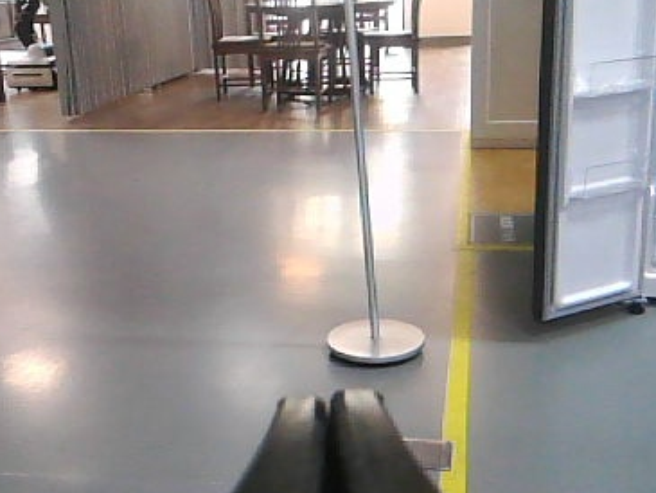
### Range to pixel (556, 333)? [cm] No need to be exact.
247

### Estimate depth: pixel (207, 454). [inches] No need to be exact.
76

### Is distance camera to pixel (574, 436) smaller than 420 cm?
yes

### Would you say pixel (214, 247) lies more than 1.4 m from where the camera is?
yes

